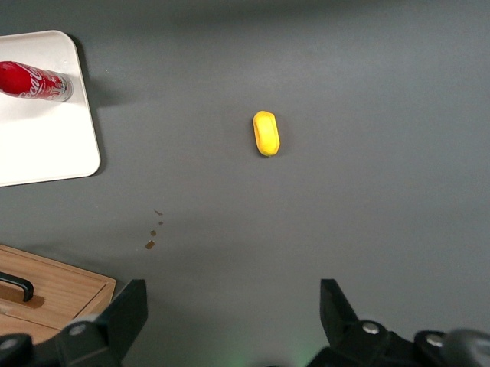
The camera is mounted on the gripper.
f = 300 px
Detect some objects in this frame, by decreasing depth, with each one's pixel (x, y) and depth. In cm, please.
1. white tray: [40, 141], 56.9 cm
2. wooden drawer box: [63, 293], 54.0 cm
3. yellow object: [266, 133], 52.5 cm
4. red Coca-Cola bottle: [17, 79], 42.3 cm

